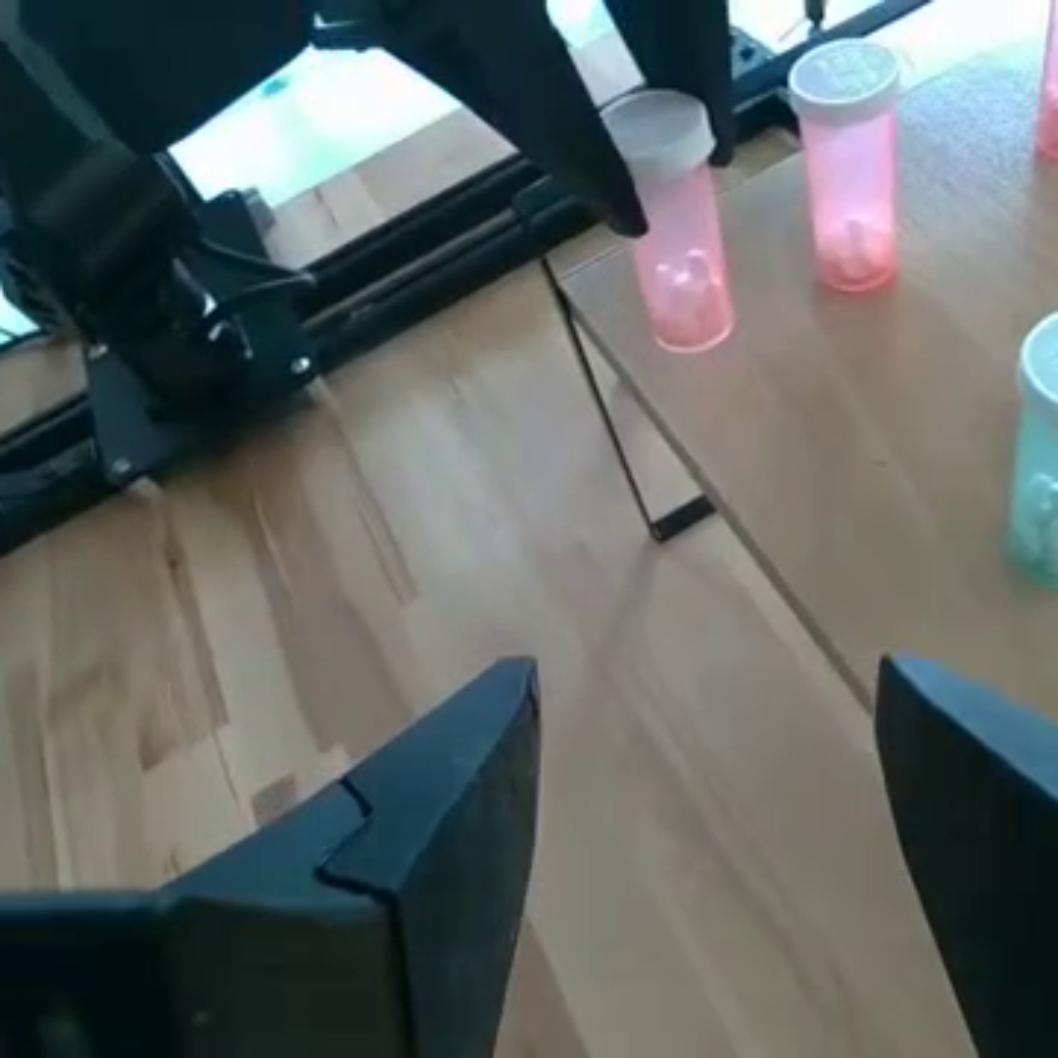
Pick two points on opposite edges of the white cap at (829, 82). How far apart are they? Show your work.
Real size ≈ 2.6 cm
Edges: (789, 82), (900, 82)
Size in pixels = 900 - 789 = 111 px
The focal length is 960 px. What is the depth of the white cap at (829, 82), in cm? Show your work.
Depth = focal length * real size / size in pixels = 960 * 2.6 / 111 = 22.5 cm
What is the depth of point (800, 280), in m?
0.279
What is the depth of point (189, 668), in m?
0.441
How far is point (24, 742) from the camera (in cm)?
44.0
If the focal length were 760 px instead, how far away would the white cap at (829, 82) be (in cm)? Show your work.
Depth = focal length * real size / size in pixels = 760 * 2.6 / 111 = 17.8 cm
